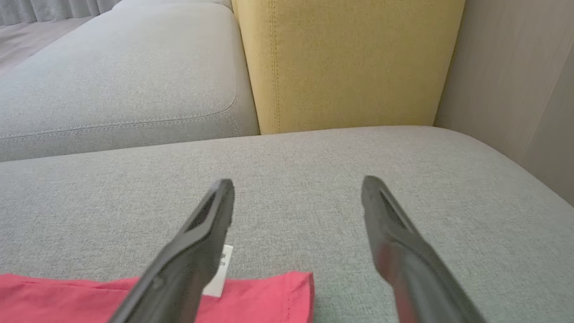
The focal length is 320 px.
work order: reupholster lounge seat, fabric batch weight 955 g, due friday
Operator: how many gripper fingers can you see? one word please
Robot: two
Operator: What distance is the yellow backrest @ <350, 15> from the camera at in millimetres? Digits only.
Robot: 417
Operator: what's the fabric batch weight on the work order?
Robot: the fabric batch weight is 955 g.
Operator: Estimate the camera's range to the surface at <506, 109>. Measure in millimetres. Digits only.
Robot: 426
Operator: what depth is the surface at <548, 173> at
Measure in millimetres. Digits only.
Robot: 434
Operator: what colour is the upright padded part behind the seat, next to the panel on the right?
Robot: it's yellow.
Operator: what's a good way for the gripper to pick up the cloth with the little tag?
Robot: pinch a fold or the edge of the cloth and lift it gently, rather than pulling on the tag.
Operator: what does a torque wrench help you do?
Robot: it helps you tighten a bolt or nut to a set amount of torque.
